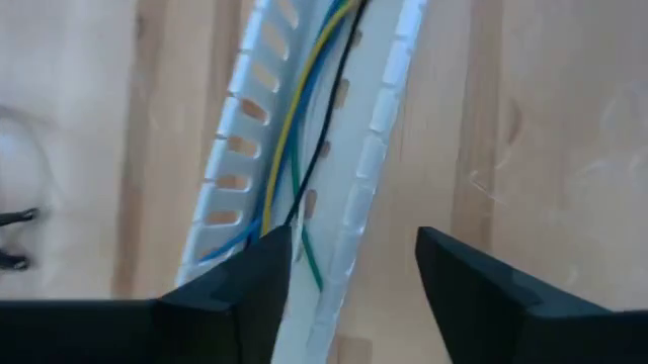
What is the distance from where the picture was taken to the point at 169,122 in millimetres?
165

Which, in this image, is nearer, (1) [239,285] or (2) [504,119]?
(1) [239,285]

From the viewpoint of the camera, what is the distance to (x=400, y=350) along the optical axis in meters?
0.14

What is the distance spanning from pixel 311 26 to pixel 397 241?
0.337 ft

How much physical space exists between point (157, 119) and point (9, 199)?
0.10m

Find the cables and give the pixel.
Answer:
(298, 122)

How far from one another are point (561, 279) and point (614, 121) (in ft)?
0.21

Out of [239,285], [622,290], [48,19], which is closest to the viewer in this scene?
[239,285]

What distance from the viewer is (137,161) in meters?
0.17

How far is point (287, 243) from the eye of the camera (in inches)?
3.60

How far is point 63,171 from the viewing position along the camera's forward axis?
177 mm

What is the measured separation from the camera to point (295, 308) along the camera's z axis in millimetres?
143

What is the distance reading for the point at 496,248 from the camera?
130 millimetres

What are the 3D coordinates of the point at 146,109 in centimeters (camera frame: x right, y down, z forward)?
(-9.3, -3.9, 16.9)

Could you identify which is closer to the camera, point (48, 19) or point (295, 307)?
point (295, 307)

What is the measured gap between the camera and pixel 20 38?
7.49 inches

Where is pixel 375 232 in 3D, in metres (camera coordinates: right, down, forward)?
(0.021, 0.021, 0.140)

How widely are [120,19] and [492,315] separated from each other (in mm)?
216
